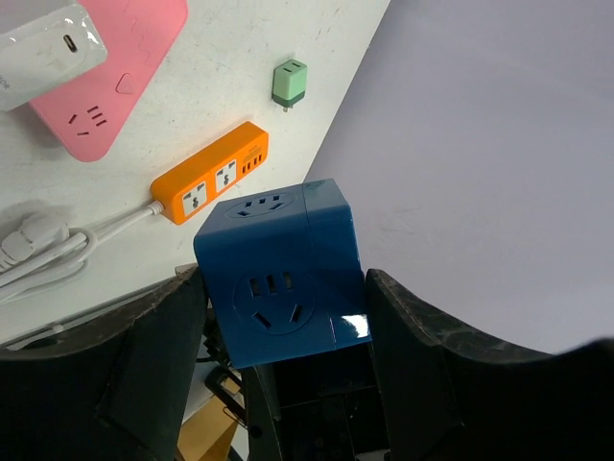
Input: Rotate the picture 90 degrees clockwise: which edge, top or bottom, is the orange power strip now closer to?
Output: top
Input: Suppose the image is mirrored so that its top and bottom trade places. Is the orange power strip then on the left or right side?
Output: left
